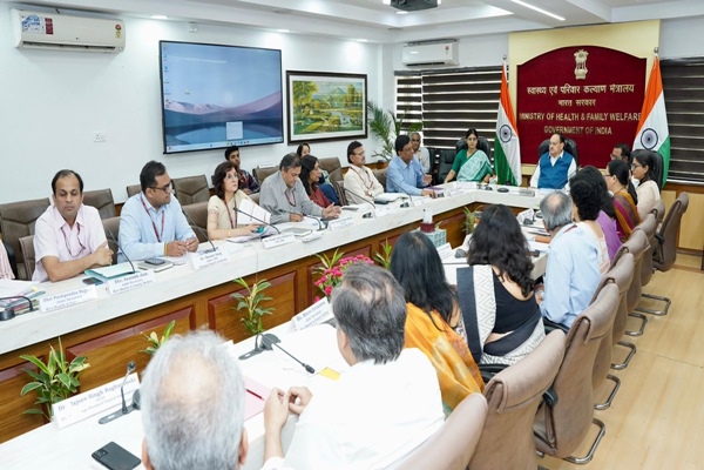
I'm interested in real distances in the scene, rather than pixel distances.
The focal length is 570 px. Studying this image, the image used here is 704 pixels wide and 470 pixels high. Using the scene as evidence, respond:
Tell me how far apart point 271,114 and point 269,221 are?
3388 mm

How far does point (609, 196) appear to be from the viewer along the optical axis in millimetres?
3611

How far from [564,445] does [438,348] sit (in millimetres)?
638

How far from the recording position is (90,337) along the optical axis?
242cm

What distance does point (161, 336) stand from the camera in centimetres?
273

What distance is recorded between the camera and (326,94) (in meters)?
7.37

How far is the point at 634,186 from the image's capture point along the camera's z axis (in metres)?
4.67

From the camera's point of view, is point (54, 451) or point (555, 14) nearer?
point (54, 451)

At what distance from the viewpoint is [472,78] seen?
24.8 ft

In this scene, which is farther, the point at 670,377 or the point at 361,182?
the point at 361,182

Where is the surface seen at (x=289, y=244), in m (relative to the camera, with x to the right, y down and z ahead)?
(-0.37, 0.06, 3.30)

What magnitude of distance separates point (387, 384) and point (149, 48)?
509 centimetres

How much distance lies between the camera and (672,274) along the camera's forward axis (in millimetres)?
5480

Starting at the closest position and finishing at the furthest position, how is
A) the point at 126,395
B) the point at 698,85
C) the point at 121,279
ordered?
the point at 126,395, the point at 121,279, the point at 698,85

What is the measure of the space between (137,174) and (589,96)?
5.06 m

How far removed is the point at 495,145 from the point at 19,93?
5178mm

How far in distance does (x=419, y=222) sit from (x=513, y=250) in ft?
7.45

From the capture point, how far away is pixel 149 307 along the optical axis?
264 centimetres

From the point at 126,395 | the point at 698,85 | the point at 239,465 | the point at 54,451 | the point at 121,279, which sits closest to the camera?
the point at 239,465

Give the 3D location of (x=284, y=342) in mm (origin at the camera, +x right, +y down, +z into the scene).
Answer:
(-250, 398, 2094)

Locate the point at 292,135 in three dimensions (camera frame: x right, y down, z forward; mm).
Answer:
(-731, -1224, 6977)

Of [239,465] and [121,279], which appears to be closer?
[239,465]

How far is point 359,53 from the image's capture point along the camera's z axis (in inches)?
310
